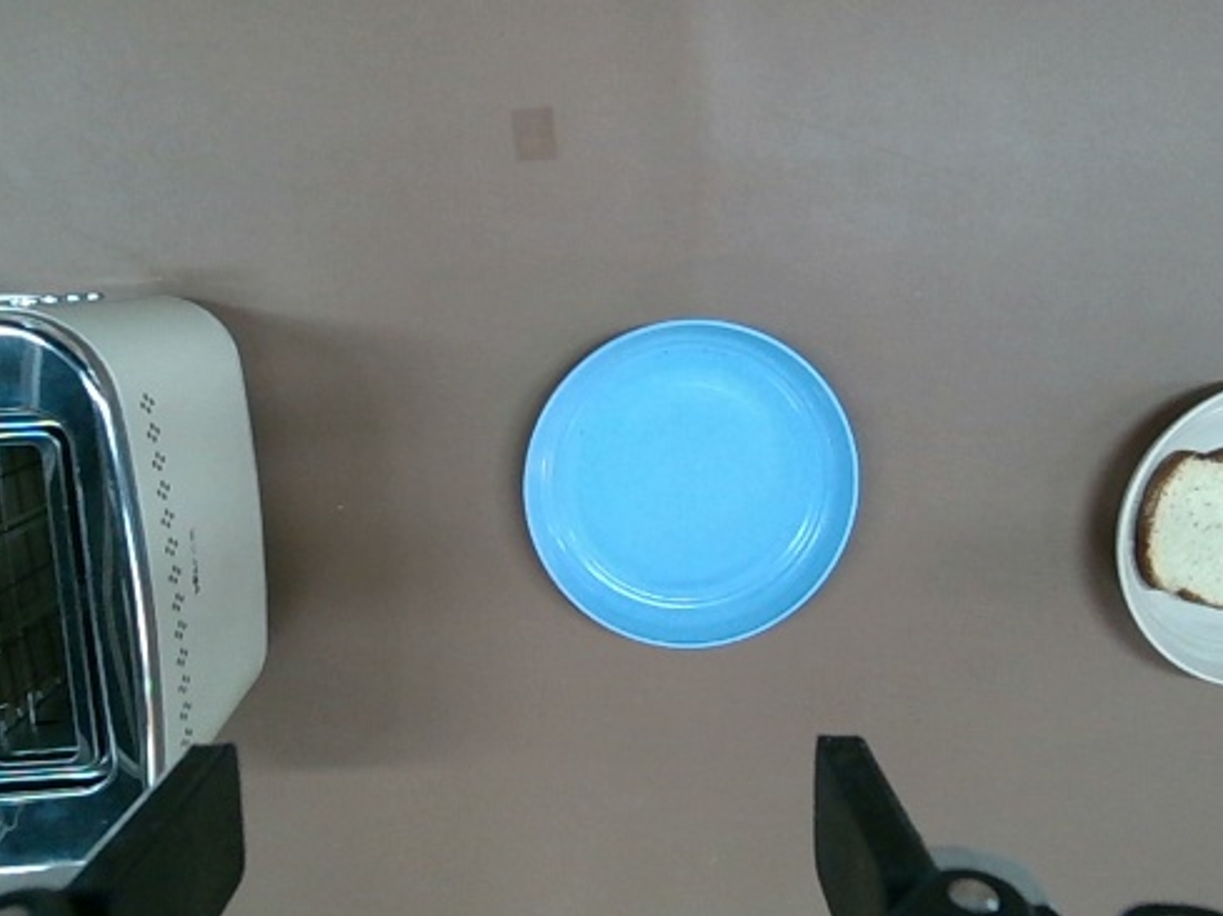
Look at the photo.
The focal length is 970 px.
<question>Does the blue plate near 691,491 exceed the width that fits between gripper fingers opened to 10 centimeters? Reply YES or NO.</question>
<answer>YES</answer>
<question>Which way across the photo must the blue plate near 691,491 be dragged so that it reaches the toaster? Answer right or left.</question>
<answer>left</answer>
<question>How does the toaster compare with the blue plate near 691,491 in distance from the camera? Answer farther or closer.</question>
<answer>closer</answer>
